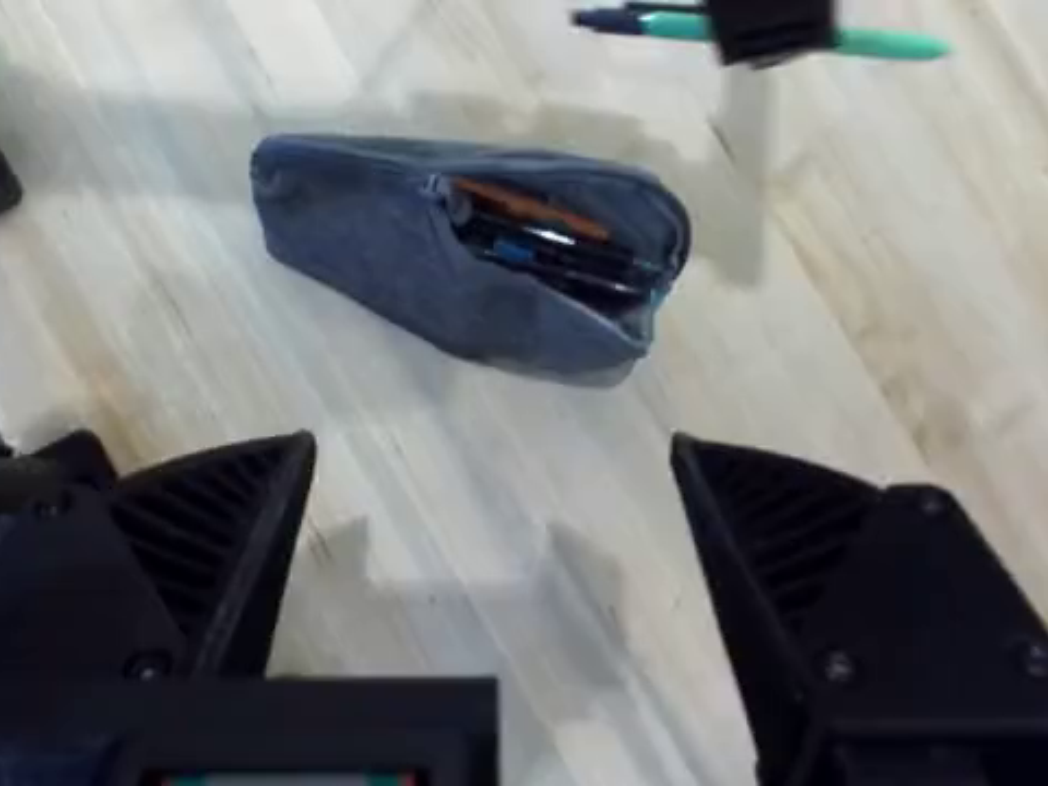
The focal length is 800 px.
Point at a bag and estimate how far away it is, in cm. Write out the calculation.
Pixel: (431, 276)
Opposite edges: (255, 206), (670, 289)
Size in pixels = √((670 - 255)² + (289 - 206)²) = 423 px
Actual size ≈ 22.8 cm
Depth = focal length × actual size / size in pixels = 800 × 22.8 / 423 = 43.1 cm
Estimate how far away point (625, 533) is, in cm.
46.0
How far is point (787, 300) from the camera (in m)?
0.49
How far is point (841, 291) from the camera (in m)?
0.50
